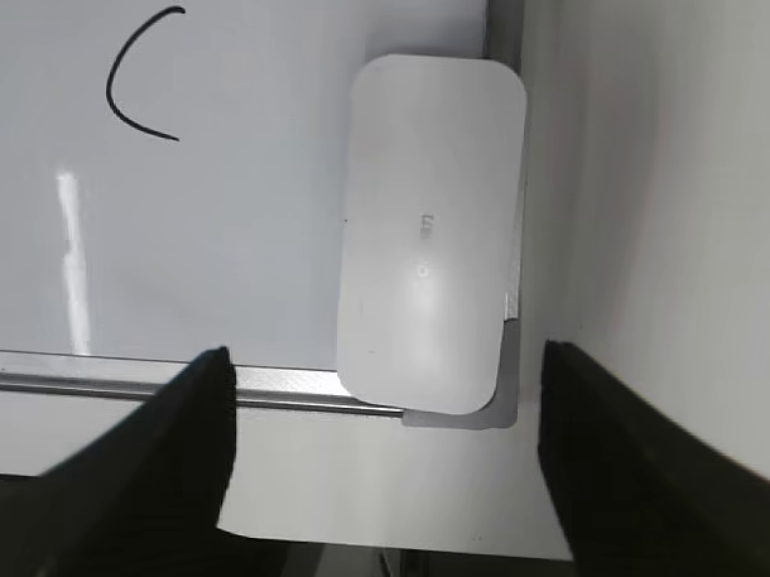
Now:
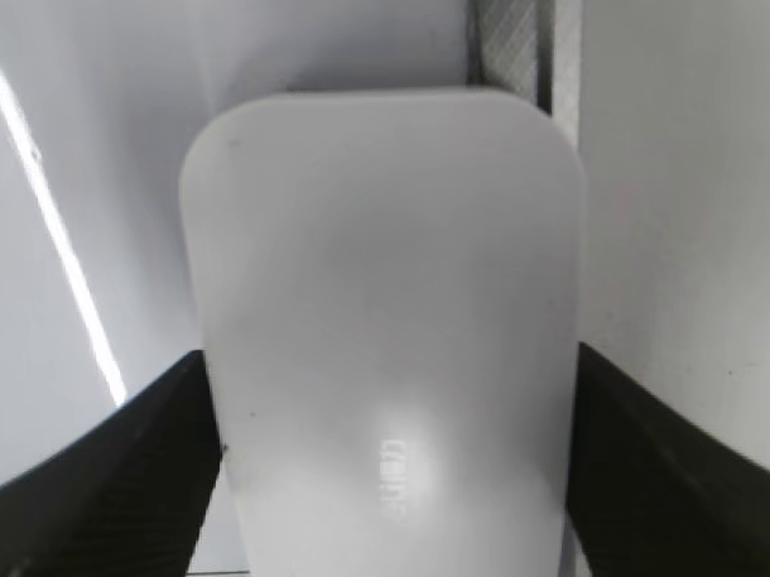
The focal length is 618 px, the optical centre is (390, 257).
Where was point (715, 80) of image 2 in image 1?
[615, 89]
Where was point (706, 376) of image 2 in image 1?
[614, 276]
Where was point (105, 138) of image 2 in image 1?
[291, 81]
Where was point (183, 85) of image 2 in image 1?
[339, 56]
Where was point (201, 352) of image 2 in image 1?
on the gripper
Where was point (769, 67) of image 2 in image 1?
[644, 85]
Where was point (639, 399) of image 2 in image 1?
on the gripper
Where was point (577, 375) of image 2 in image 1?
on the gripper
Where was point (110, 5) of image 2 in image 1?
[312, 14]
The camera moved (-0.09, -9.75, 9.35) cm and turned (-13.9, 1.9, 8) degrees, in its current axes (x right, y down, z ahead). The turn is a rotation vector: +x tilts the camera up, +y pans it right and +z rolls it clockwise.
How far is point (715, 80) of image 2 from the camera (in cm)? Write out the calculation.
In image 1: (615, 89)
Lens distortion: small
Corrected for the turn = (615, 89) rotated by (13.9, -1.9, -8) degrees = (576, -116)
Shift in y = -116 − 80 = -196 px
Pixels from centre = -116 − 257 = -373 px
Depth = (focal length × move down − pixels from centre × move ahead) / shift = (618 × (-9.75) − (-373) × 9.35) / (-196) = (-6025.5 − (-3487.55)) / (-196) = -2537.95 / (-196) = 12.9 cm
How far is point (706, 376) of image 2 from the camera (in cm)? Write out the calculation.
In image 1: (614, 276)
Lens distortion: small
Corrected for the turn = (614, 276) rotated by (13.9, -1.9, -8) degrees = (587, 94)
Shift in y = 94 − 376 = -282 px
Pixels from centre = 94 − 257 = -163 px
Depth = (focal length × move down − pixels from centre × move ahead) / shift = (618 × (-9.75) − (-163) × 9.35) / (-282) = (-6025.5 − (-1524.05)) / (-282) = -4501.45 / (-282) = 16.0 cm
